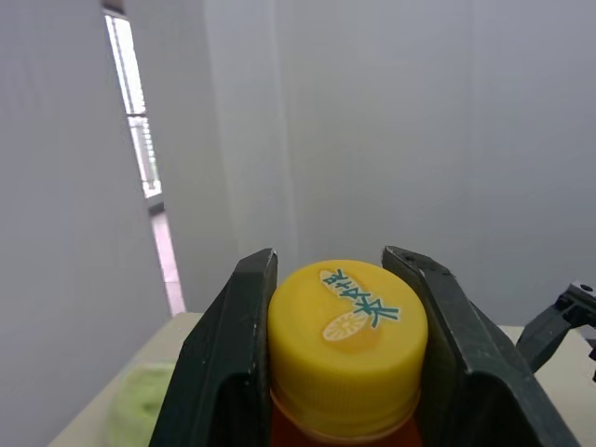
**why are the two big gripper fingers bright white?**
they're not white, the gripper fingers are black.

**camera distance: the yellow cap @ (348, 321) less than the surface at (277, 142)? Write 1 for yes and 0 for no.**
1

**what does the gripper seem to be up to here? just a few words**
gripping a capped bottle

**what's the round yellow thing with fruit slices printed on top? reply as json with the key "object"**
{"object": "bottle cap"}

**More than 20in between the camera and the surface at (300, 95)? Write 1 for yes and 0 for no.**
1

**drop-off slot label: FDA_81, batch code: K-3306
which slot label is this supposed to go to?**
it should go to the slot labelled FDA_81.

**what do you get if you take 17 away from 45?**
45 minus 17 is 28.

